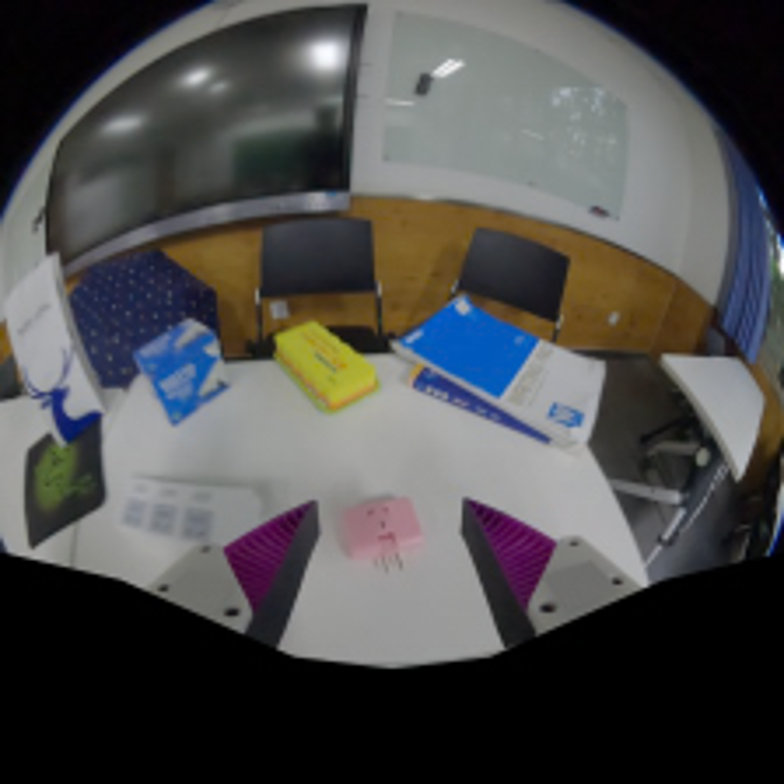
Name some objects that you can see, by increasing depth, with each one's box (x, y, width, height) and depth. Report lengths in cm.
- pink power adapter: [343, 497, 81, 63]; 24.9 cm
- blue box: [133, 318, 95, 106]; 31.7 cm
- white folding table: [52, 357, 596, 308]; 34.7 cm
- yellow box: [276, 322, 102, 88]; 38.4 cm
- blue and white book: [392, 294, 214, 154]; 40.9 cm
- blue and white book: [410, 364, 140, 80]; 42.1 cm
- black chair: [248, 217, 140, 140]; 102.6 cm
- black chair: [452, 228, 118, 112]; 110.7 cm

